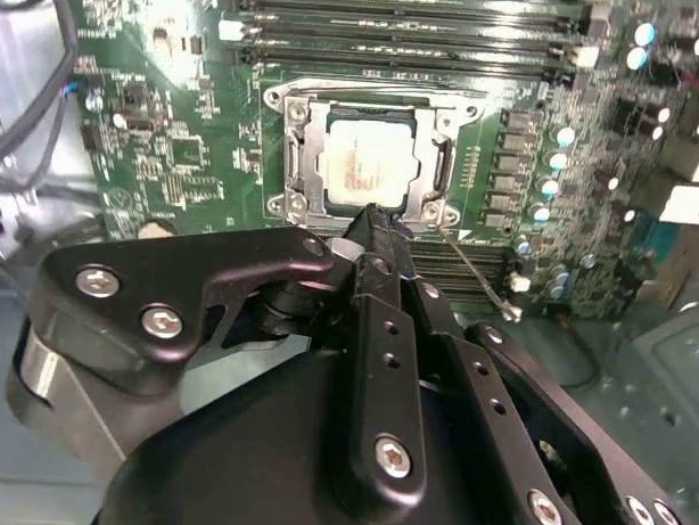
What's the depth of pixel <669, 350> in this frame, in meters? About 0.206 m.
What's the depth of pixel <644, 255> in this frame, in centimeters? About 24.8 cm.
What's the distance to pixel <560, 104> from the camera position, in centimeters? About 21.1 cm.
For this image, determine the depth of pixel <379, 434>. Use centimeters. About 6.4 cm.
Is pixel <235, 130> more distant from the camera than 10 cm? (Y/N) Y.
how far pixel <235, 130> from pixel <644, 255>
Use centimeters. About 22.9 cm.
